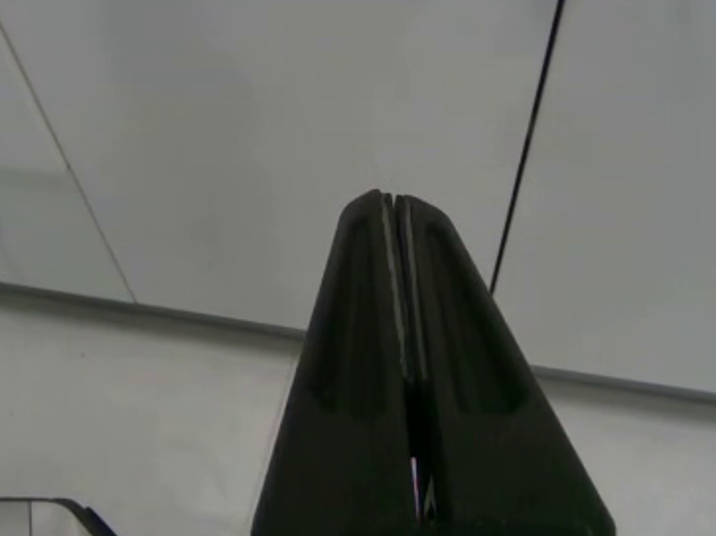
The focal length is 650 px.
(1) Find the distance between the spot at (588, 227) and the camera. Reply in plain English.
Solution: The spot at (588, 227) sits 20.6 inches from the camera.
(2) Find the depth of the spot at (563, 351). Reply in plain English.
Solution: The camera's distance to the spot at (563, 351) comes out to 26.8 inches.
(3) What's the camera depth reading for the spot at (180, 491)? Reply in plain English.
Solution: The photo places the spot at (180, 491) at a depth of 27.9 inches.
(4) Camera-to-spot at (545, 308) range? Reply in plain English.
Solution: Judging by eye, the spot at (545, 308) is 24.5 inches from the camera.
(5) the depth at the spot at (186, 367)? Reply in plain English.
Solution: The spot at (186, 367) appears at a camera distance of 31.5 inches.
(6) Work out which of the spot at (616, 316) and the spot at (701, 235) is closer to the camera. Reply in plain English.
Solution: Comparing the spot at (616, 316) and the spot at (701, 235), the smaller distance from the camera belongs to the spot at (701, 235).
